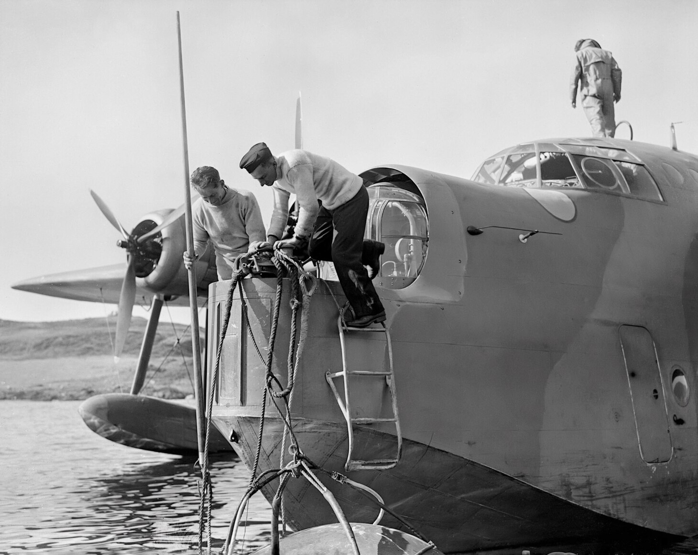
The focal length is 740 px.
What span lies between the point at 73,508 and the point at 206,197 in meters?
6.54

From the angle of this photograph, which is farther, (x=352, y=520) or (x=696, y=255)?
(x=696, y=255)

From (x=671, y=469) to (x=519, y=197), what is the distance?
3.10 m

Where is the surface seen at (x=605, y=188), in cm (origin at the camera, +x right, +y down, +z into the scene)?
(273, -95, 793)

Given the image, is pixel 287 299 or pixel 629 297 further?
pixel 629 297

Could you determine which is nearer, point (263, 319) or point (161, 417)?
point (263, 319)

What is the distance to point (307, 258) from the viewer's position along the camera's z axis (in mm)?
6090

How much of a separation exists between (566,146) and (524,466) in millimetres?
3732

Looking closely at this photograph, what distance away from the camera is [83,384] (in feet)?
245

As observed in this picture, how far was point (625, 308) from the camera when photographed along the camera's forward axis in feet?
24.6

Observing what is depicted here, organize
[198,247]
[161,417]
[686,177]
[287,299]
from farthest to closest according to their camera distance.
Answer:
1. [161,417]
2. [686,177]
3. [198,247]
4. [287,299]

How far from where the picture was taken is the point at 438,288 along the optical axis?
6.42m

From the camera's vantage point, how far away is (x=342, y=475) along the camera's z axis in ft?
17.2

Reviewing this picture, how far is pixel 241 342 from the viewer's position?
5668 mm

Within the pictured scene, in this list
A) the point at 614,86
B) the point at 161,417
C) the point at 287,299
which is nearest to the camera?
the point at 287,299

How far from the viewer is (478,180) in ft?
29.2

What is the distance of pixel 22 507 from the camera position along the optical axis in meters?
11.0

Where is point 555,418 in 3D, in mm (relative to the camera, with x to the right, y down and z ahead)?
(1861, 1265, 6703)

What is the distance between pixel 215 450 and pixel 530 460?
1145 cm

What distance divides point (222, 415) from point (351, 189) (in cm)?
202

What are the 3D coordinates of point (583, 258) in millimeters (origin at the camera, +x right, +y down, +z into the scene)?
(2305, -188, 7320)

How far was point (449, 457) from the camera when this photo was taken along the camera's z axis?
19.9ft

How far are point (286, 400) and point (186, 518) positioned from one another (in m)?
5.46
